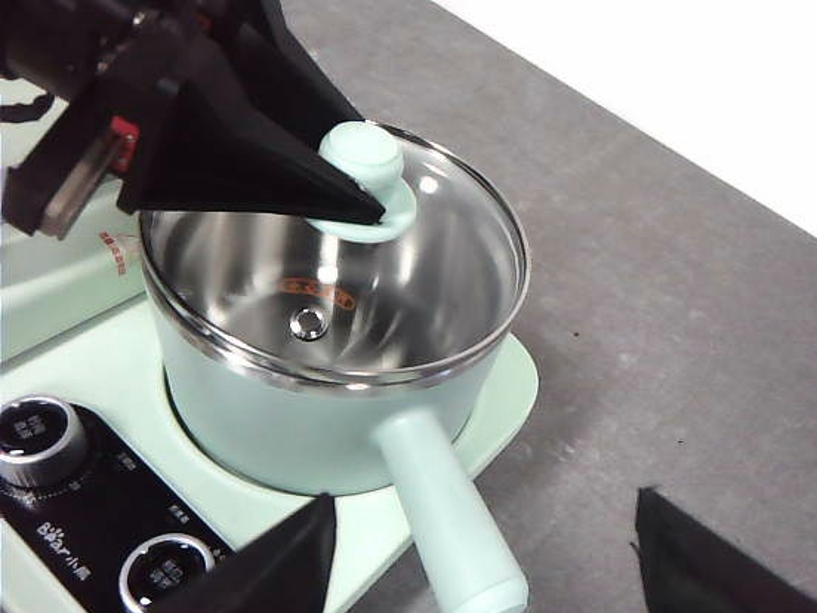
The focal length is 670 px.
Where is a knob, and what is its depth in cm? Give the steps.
Pixel: (45, 444)
Endpoints: (44, 396), (44, 486)
Size in the image = 486 - 396 = 90 px
Real size: about 3.7 cm
Depth = focal length * real size / size in the image = 670 * 3.7 / 90 = 27.5 cm
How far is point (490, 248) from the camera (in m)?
0.312
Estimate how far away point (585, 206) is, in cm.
58.8
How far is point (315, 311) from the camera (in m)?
0.322
